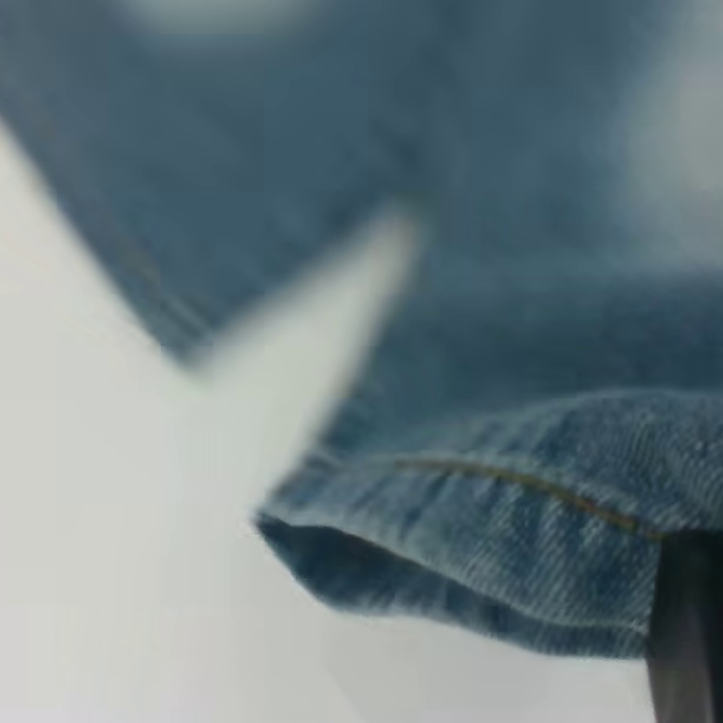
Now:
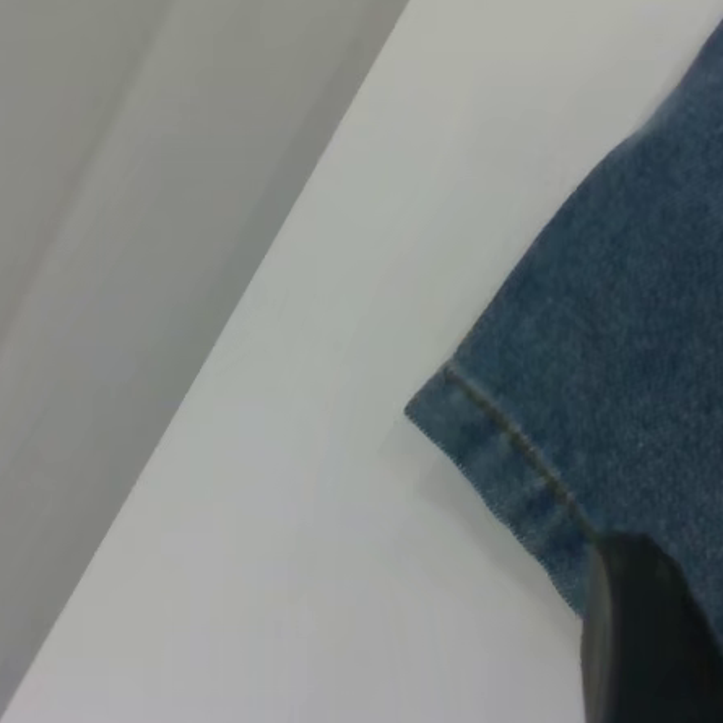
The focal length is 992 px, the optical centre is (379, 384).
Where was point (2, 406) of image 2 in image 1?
out of view
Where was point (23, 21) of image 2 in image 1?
out of view
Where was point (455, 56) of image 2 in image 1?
out of view
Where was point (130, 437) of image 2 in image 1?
out of view
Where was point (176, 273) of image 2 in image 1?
out of view
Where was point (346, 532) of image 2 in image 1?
out of view
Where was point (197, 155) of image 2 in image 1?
out of view
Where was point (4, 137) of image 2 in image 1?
out of view
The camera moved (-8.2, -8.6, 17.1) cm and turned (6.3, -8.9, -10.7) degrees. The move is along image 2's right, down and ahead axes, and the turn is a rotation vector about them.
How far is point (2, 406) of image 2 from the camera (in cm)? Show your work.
In image 1: out of view, so can't triangulate
Depth by eye: about 34.7 cm
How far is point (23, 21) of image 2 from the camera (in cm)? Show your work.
In image 1: out of view, so can't triangulate
Depth by eye: about 29.3 cm
